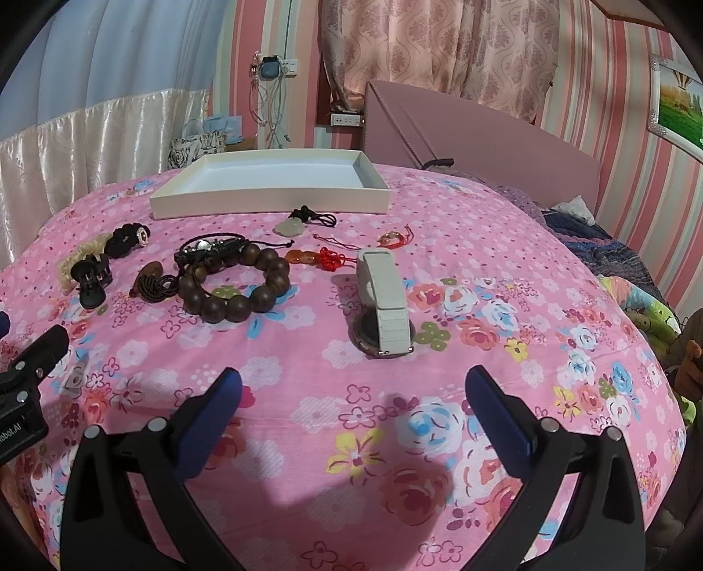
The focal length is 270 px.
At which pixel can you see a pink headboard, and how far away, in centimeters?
(479, 131), 118.1 centimeters

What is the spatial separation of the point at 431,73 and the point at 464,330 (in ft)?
4.74

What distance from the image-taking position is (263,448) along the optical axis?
0.12m

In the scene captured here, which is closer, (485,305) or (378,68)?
(485,305)

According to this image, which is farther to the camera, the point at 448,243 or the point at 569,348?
the point at 448,243

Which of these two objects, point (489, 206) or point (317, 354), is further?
point (489, 206)

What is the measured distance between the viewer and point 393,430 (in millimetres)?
133

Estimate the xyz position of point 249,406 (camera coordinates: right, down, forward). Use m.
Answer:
(-0.058, 0.067, 0.135)

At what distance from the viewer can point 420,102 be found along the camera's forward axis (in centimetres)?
108.1

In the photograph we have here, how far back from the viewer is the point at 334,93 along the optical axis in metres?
1.07

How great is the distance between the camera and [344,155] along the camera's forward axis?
1.666ft

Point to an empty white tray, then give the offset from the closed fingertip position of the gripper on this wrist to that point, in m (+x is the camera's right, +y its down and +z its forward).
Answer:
[268,206], offset (-0.107, -0.140, 0.191)

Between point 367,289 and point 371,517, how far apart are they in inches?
5.86

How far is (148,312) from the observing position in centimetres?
17.5

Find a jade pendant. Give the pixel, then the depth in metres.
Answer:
(290, 228), 0.290 metres

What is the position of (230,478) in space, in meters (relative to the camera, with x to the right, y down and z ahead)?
(-0.061, 0.094, 0.100)

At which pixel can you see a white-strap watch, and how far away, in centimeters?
(382, 303), 17.1 centimeters

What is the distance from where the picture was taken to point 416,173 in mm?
512

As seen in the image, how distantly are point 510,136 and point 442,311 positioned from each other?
5.244 feet

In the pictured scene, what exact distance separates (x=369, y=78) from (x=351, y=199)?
116.2 centimetres

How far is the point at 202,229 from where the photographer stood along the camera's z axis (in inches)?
11.16

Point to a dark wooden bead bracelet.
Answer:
[239,285]
